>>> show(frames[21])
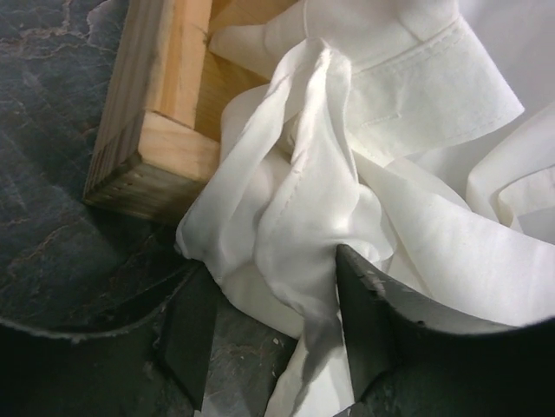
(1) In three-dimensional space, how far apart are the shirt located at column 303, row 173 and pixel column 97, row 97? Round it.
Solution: About 9 centimetres.
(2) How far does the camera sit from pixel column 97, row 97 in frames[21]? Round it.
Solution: About 14 centimetres.
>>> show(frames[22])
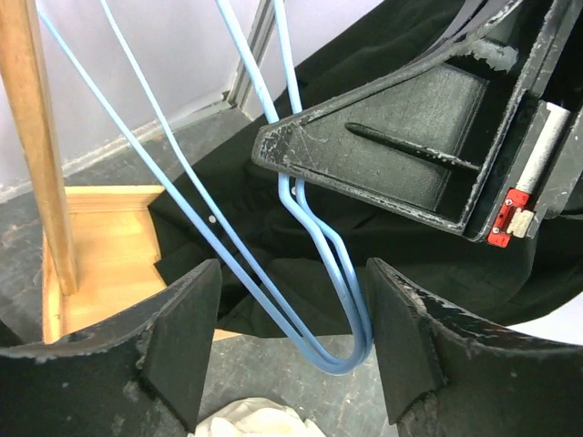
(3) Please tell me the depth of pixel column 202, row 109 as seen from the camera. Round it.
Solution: About 76 centimetres.
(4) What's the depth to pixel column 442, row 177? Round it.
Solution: About 14 centimetres.
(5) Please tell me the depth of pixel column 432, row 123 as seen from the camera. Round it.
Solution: About 13 centimetres.
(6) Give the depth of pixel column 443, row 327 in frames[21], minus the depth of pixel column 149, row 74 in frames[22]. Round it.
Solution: -50 centimetres.
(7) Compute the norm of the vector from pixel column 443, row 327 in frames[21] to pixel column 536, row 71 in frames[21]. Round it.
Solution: About 21 centimetres.
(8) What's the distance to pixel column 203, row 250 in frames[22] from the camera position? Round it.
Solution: About 53 centimetres.
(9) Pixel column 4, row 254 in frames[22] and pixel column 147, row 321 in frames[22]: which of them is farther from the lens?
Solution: Pixel column 4, row 254 in frames[22].
